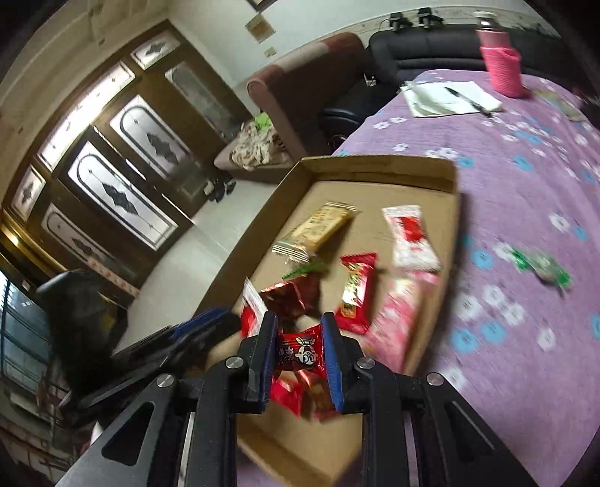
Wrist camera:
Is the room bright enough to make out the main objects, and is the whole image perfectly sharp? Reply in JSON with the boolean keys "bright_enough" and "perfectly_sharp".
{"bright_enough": true, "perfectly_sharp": false}
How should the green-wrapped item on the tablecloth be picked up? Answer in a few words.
Pinch it gently without crushing it.
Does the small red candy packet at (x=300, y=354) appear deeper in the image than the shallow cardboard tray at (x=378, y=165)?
No
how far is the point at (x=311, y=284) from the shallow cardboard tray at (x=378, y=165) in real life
15.4 cm
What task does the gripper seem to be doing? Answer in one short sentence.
It seems to be moving wrapped sweets into or out of a cardboard box.
